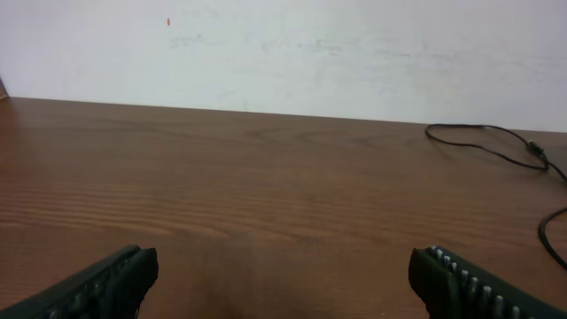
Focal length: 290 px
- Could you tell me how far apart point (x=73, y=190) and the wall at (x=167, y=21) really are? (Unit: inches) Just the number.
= 13.3
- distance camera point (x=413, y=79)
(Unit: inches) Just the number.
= 23.0
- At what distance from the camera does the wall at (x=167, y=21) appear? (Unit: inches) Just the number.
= 20.7
